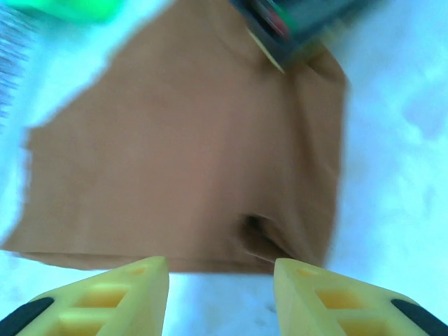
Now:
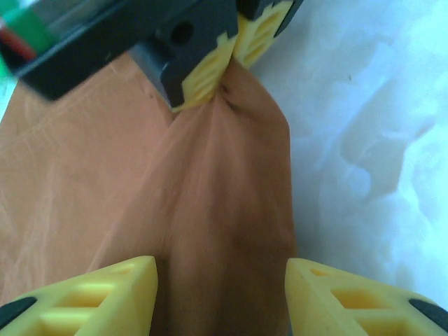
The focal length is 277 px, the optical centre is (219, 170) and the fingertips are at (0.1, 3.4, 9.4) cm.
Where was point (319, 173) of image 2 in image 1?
[379, 127]
